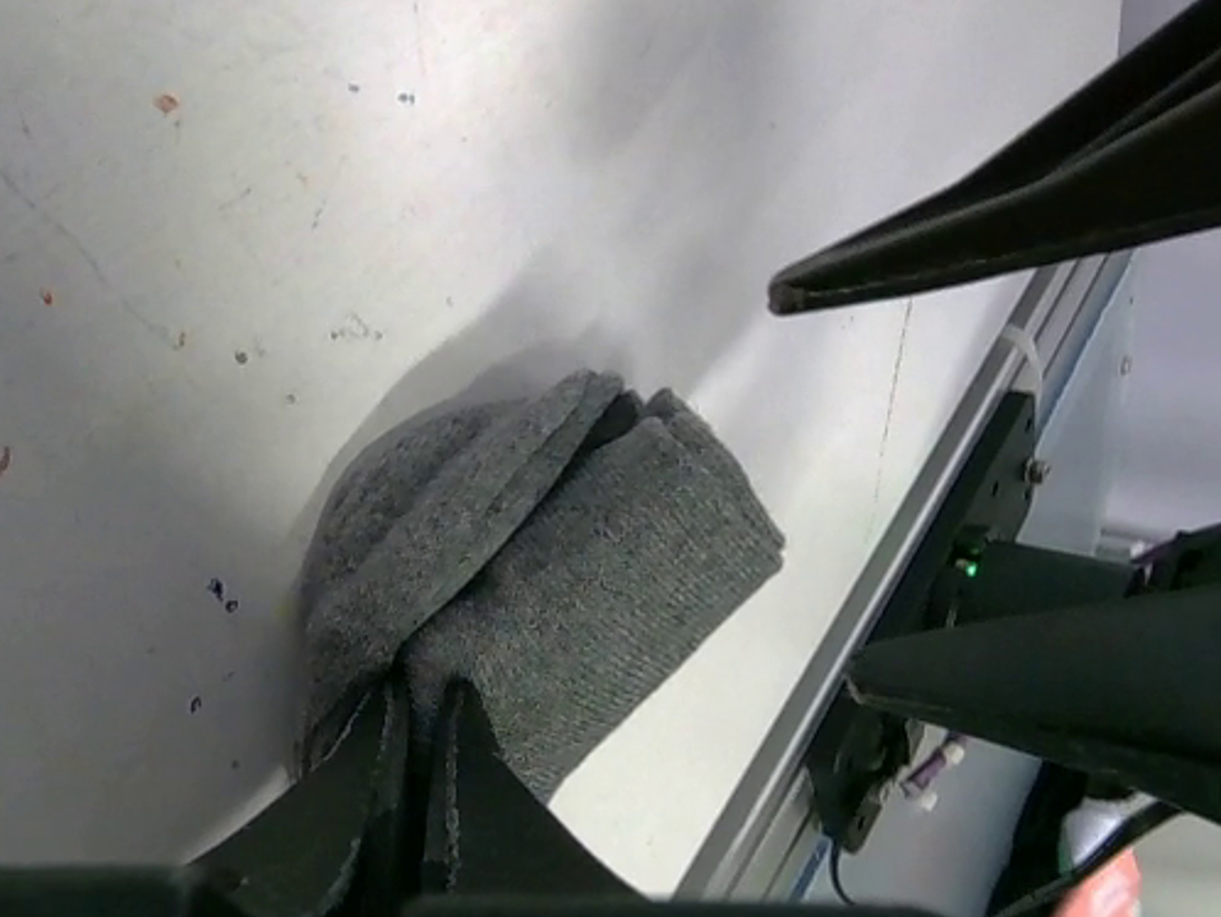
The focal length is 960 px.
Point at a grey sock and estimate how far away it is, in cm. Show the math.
Pixel: (550, 562)
Edge pixels: (376, 452), (631, 710)
Size in the image = sqrt((631 - 376)**2 + (710 - 452)**2) = 363 px
Physical size ~ 5.8 cm
Distance = focal length * physical size / size in the image = 960 * 5.8 / 363 = 15.3 cm
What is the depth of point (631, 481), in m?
0.145
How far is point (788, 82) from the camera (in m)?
0.216
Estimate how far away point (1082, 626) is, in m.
0.154
